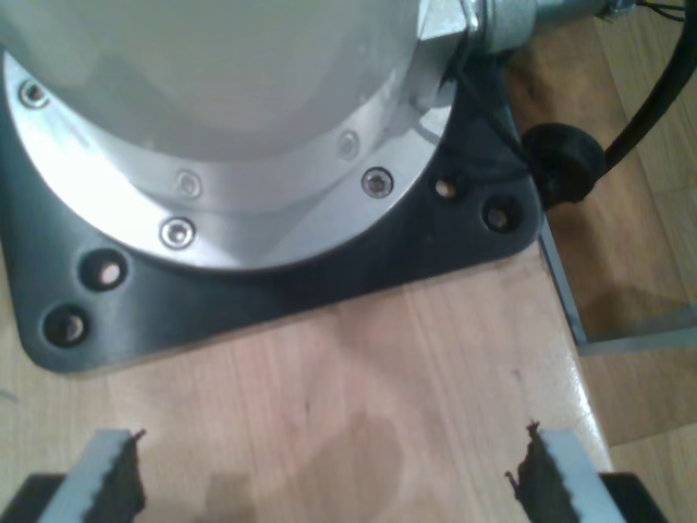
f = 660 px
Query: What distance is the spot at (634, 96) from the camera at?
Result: 100 cm
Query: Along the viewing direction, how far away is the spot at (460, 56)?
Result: 14 cm
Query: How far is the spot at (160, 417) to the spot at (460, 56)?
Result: 12 cm
